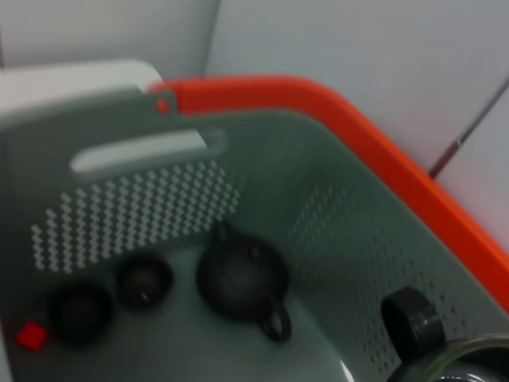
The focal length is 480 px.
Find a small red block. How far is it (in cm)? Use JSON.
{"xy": [31, 335], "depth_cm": 35.6}
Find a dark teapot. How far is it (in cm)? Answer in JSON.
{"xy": [242, 278], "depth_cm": 39.2}
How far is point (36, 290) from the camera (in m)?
0.367
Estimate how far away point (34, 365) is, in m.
0.347
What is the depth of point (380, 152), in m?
0.335
